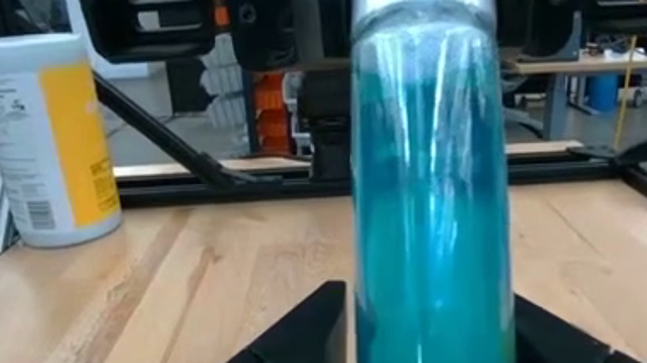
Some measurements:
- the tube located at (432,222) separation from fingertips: 1.4 in
